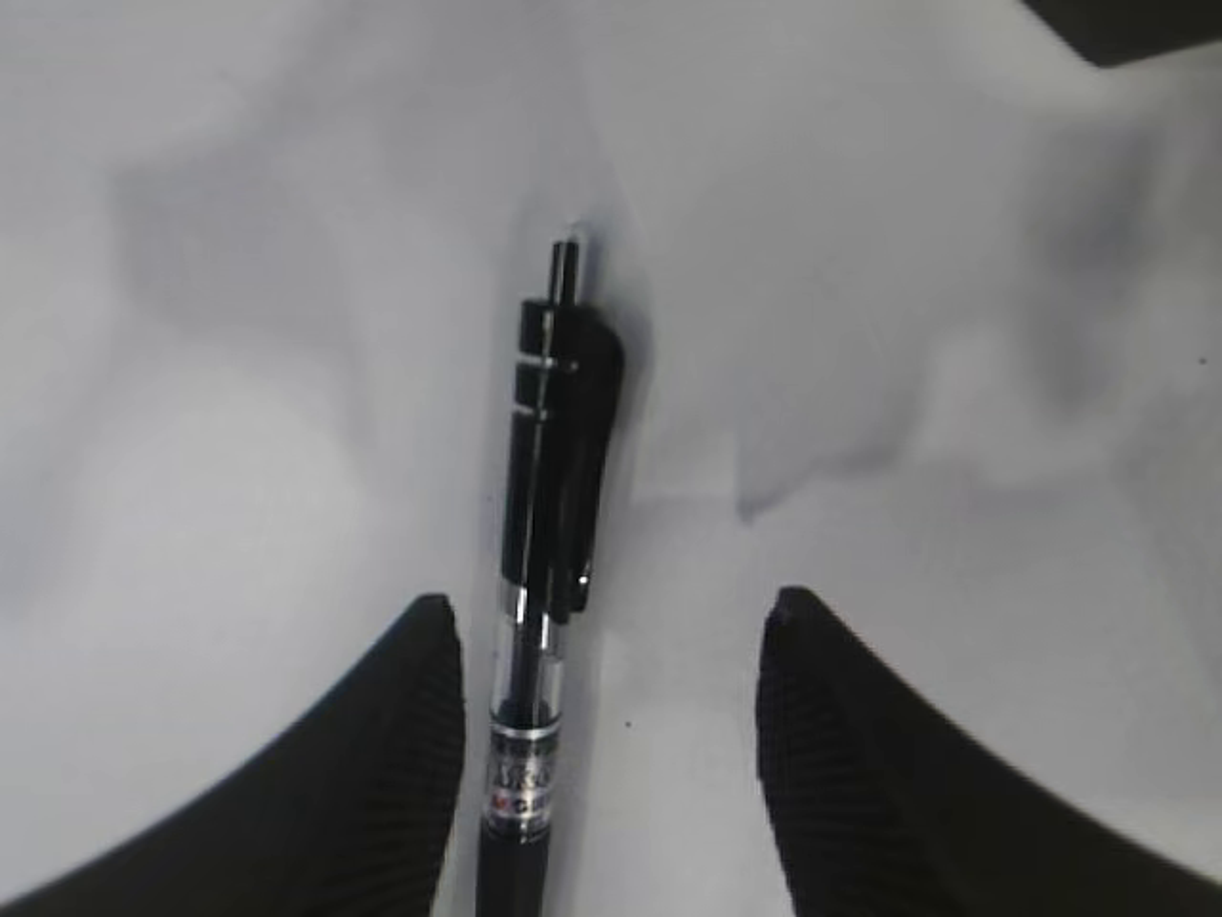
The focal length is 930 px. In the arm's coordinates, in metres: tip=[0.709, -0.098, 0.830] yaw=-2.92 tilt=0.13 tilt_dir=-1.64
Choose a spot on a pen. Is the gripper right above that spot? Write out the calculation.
Pen: at (545, 478)
Spot straight below the gripper: (598, 545)
Offset right in the picture ≈ -0.009 m
Offset up in the picture ≈ 0.012 m
Picture right, in the arm's axes = (cos(yaw), sin(yaw)) = (cos(-2.92), sin(-2.92)) = (-0.976, -0.220)
Picture up, in the arm's axes = (-sin(yaw), cos(yaw)) = (0.220, -0.976)
Move = offset right × picture right + offset up × picture up = -0.009 × (-0.976, -0.220) + 0.012 × (0.220, -0.976) = (0.011, -0.010) m
New position = tip + move = (0.709, -0.098) + (0.011, -0.010) = (0.720, -0.108) m
Distance to move = √(0.011² + (-0.010)²) = 0.015 m
Lined up (within 0.02 m)? 0.015 < 0.02, so yes
